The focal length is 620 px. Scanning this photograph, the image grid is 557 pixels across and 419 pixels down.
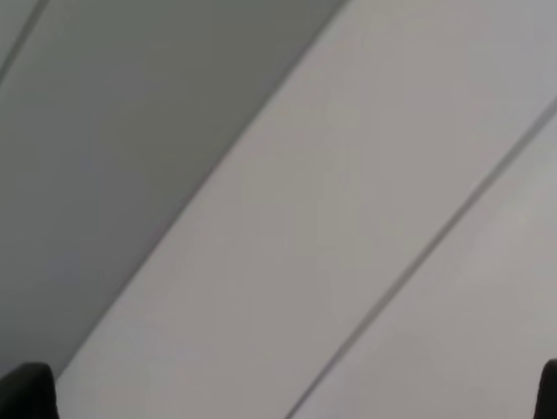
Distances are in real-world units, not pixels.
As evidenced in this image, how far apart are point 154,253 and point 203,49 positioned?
283 millimetres

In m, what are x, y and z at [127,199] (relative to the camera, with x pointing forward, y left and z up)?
(0.774, 0.190, 0.013)

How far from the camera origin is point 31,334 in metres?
0.84

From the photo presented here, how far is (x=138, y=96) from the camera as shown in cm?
70.0

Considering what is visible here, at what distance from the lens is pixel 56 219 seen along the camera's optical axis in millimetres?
759

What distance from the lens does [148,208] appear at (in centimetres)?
79.2

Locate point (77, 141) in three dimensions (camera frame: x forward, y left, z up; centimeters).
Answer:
(70.8, 22.9, 7.7)

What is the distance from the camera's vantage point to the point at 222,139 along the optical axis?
767mm

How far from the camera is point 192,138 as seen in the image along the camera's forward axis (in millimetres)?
754

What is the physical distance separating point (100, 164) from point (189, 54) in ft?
0.56

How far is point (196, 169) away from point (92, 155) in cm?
12.8

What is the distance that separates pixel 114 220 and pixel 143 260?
7.2 centimetres

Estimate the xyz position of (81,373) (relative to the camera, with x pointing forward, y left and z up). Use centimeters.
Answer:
(86.4, 27.5, -23.0)

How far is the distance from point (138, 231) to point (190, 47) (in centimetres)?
25.5

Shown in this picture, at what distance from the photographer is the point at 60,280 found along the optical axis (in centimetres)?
81.1

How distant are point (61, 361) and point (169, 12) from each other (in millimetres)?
508

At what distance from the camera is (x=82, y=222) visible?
2.537ft

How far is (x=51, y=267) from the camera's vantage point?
0.80 m
